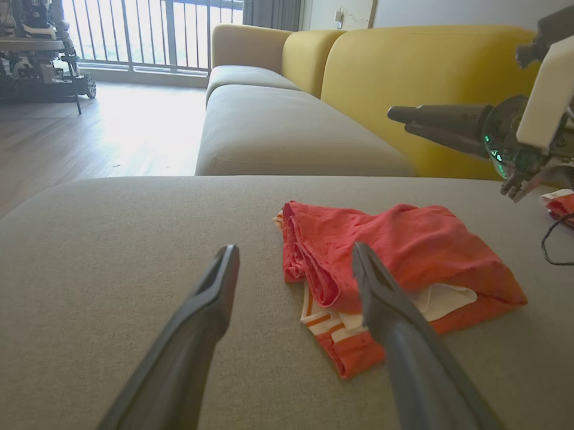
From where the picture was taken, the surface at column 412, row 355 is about 63mm away.
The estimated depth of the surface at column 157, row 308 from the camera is 233mm.
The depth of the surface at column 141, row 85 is 3262mm.
